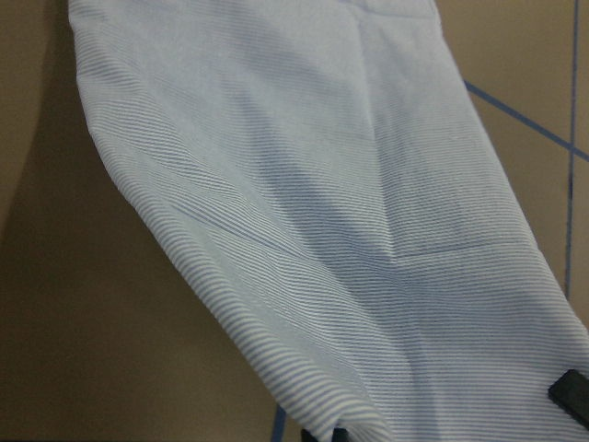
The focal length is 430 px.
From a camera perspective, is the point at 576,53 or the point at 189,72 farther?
the point at 576,53

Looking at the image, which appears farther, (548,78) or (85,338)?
(548,78)

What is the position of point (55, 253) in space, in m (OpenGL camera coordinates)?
(-0.149, -0.019, -0.266)

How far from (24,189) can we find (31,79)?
0.227 ft

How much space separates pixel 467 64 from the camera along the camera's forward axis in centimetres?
48.9

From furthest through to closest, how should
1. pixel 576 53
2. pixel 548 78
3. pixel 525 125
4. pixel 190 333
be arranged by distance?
pixel 576 53 > pixel 548 78 > pixel 525 125 > pixel 190 333

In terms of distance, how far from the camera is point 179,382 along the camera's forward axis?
293 millimetres

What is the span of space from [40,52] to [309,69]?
0.178 meters

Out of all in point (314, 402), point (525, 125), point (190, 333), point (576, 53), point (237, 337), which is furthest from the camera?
point (576, 53)

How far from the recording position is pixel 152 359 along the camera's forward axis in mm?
286

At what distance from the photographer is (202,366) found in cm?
30.2

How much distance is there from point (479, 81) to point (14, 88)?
459 millimetres

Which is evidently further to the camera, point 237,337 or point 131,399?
point 131,399

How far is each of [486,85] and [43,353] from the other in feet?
1.672

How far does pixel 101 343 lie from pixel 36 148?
0.129 m

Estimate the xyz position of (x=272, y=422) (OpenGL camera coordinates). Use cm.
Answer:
(-1.7, -14.9, -32.2)

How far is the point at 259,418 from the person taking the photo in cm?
31.7

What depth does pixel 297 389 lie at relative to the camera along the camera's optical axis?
0.147 m

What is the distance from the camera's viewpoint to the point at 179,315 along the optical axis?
29.8 cm

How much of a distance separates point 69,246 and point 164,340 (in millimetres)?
87

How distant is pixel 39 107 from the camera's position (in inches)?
10.54

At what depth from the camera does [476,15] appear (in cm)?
50.8

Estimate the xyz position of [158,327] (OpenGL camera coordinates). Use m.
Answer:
(-0.092, -0.070, -0.290)
